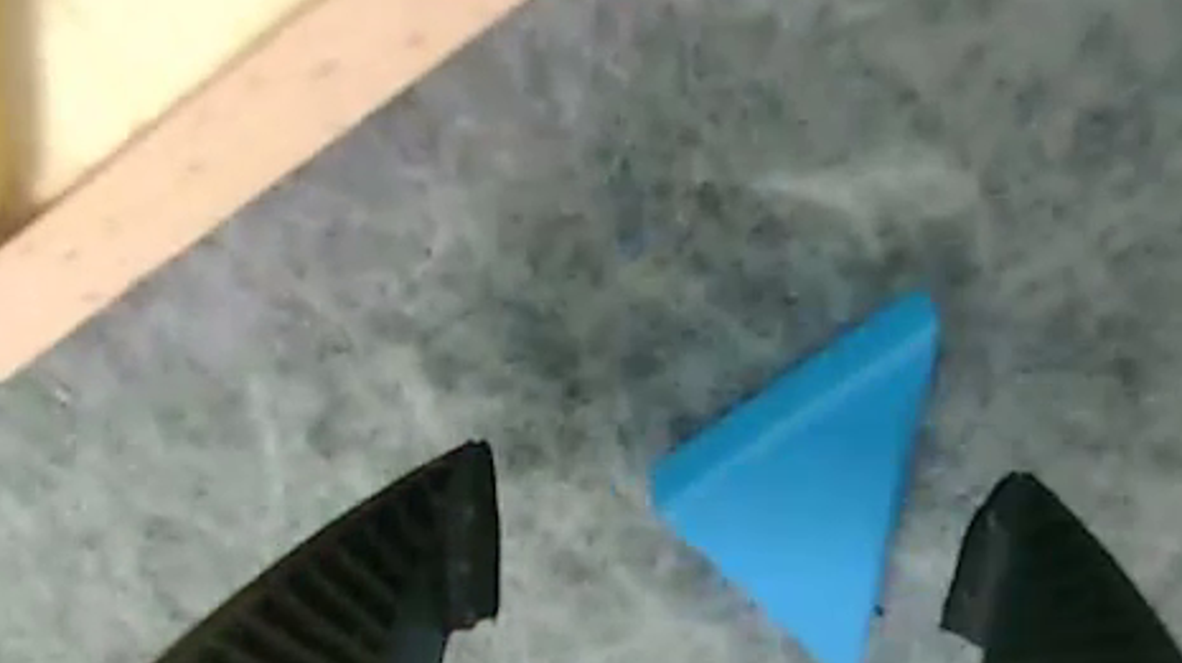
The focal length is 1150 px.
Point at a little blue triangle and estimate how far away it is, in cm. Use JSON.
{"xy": [807, 496], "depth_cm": 12.2}
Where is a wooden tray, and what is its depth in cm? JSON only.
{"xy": [390, 24], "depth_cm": 10.4}
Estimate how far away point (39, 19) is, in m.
0.109
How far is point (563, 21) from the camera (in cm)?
10.8
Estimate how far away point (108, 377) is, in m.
0.129
